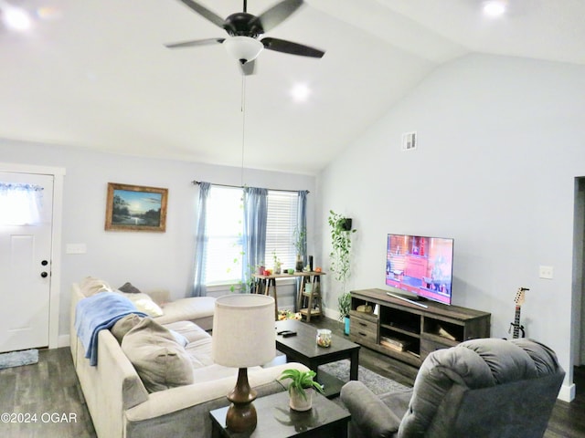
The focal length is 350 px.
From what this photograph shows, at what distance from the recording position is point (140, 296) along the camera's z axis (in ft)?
13.9

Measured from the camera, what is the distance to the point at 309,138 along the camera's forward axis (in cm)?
521

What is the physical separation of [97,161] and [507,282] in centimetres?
492

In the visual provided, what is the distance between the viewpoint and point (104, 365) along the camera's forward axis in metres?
2.11

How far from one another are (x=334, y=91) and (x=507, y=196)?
89.9 inches

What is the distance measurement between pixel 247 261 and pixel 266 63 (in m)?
2.98

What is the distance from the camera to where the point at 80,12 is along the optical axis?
9.29 feet

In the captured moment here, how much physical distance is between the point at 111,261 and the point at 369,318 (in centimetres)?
334

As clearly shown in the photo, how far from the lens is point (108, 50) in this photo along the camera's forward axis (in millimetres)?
3189

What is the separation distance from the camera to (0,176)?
3881 millimetres

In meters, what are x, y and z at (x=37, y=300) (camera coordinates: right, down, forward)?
(-2.96, 0.95, 4.08)

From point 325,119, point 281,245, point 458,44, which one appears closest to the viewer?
point 458,44

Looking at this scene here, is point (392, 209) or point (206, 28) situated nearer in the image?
point (206, 28)

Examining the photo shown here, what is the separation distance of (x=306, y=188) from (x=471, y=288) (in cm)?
324

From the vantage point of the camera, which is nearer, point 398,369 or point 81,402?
point 81,402

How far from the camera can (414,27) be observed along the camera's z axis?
3424 millimetres

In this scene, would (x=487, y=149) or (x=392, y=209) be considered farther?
(x=392, y=209)

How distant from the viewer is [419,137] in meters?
4.56

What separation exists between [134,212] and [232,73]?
2.24 metres

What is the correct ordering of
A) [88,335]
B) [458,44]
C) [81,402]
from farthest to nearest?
[458,44]
[81,402]
[88,335]

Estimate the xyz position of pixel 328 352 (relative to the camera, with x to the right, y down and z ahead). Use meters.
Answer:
(0.30, 1.13, 2.96)

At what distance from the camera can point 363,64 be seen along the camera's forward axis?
3990 millimetres

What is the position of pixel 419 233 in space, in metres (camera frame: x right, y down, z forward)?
(1.62, 0.18, 4.50)
